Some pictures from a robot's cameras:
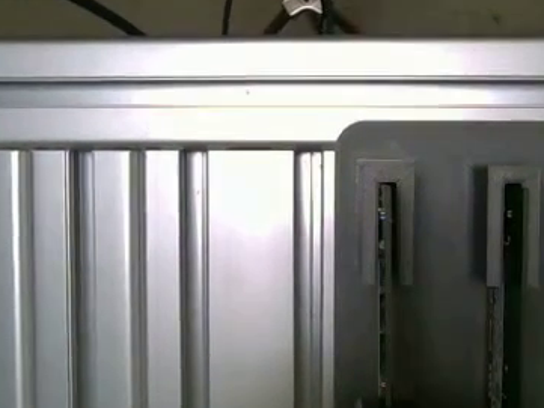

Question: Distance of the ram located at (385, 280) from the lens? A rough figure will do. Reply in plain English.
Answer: 7 in from the camera.

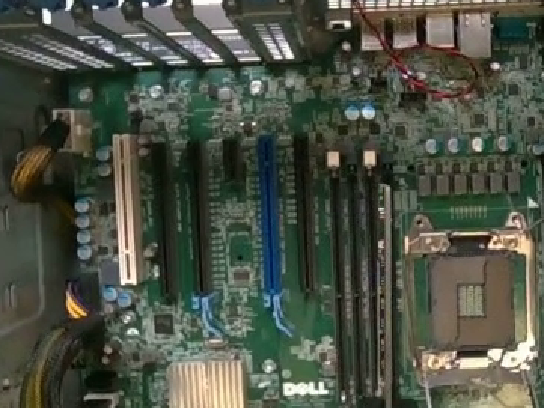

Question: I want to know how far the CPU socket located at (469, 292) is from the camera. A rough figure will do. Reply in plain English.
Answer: The depth is 13 in.

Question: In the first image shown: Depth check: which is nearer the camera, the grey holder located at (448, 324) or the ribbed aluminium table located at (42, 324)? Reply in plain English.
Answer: The grey holder, by the look of it.

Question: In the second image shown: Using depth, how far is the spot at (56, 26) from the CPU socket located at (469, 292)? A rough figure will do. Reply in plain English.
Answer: About 10 in, straight-line.

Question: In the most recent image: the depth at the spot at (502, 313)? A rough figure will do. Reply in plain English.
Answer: Roughly 13 in from the viewpoint.

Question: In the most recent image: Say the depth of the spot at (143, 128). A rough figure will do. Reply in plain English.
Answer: The spot at (143, 128) sits about 14 in away.

